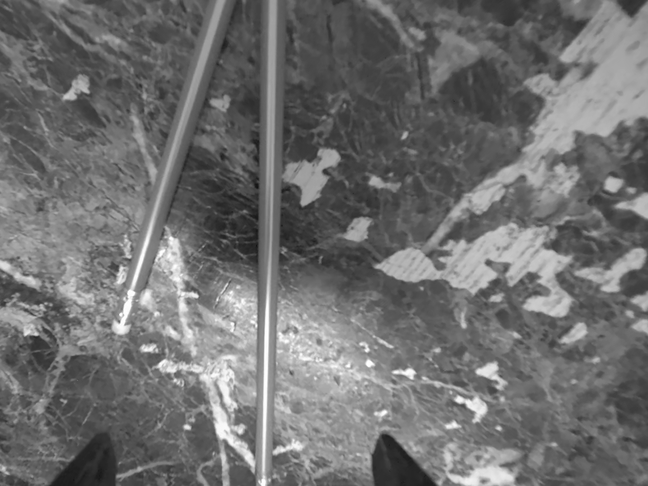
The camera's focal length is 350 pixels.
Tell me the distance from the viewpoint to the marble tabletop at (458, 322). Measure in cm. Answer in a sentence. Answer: It's 14.2 centimeters away.
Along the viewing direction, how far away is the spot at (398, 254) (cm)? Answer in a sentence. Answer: The depth is 13.2 centimeters.
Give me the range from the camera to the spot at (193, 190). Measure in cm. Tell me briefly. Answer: Depth: 11.5 centimeters.
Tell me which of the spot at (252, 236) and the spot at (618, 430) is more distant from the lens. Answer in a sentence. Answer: The spot at (618, 430) lies farther out.
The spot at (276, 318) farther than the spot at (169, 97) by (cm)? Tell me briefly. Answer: Approximately 2.5 centimeters.
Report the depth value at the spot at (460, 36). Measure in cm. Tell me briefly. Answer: Estimated at 11.5 centimeters.
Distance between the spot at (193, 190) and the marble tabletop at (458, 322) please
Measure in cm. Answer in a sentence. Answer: It's about 10.5 centimeters.
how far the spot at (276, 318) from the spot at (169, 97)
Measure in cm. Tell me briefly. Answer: Roughly 8.1 centimeters.
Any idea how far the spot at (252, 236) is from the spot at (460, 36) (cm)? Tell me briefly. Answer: approx 8.3 centimeters
